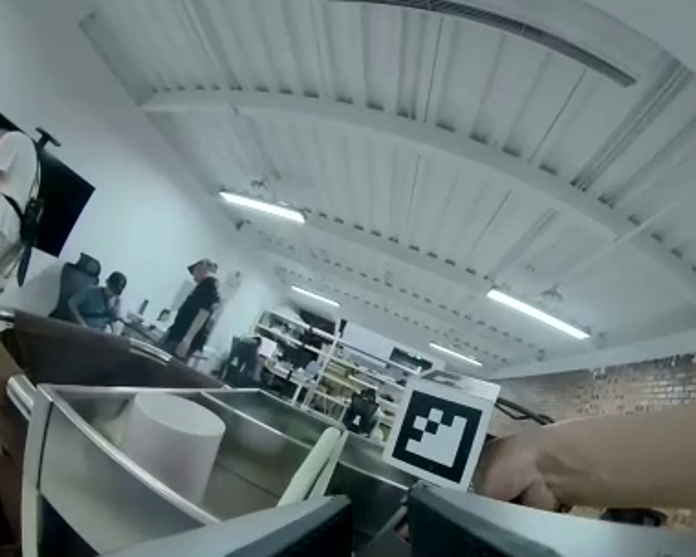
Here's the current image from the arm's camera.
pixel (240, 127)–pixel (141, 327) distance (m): 2.21
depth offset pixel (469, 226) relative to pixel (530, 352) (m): -0.89
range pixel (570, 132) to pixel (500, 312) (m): 2.47
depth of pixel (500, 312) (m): 3.29
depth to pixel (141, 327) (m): 2.50
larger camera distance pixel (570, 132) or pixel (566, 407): pixel (566, 407)
